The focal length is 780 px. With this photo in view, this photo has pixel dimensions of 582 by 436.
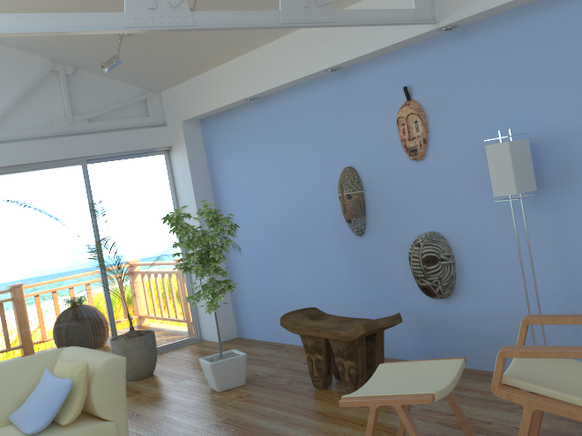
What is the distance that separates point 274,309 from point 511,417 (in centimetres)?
334

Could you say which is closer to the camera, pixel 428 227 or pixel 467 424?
pixel 467 424

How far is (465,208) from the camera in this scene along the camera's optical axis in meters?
4.99

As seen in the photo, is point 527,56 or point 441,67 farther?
point 441,67

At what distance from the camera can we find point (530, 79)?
439 centimetres

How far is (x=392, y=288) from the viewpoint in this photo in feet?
18.8

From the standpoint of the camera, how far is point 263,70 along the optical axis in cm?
631

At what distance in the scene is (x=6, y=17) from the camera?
330cm

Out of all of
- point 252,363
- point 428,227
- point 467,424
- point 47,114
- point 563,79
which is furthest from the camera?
point 47,114

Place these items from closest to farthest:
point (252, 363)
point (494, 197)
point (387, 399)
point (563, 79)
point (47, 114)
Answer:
point (387, 399), point (563, 79), point (494, 197), point (252, 363), point (47, 114)

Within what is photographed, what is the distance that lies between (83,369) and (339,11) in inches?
93.9

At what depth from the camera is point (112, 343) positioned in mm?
6727

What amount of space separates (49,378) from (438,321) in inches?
99.9

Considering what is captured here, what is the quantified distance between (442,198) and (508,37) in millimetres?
1176

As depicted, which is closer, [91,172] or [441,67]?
[441,67]

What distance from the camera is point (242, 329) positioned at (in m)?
7.76

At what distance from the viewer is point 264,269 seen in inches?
285

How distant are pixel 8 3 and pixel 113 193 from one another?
2140 millimetres

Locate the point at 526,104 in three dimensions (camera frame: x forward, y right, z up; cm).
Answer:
(445, 136, 66)

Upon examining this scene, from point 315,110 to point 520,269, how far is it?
2223 mm

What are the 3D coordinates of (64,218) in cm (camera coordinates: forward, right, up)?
(738, -209, -1)

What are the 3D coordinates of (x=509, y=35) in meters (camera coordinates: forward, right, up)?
(4.46, 1.27, 1.06)

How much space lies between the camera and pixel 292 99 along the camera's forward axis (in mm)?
6395
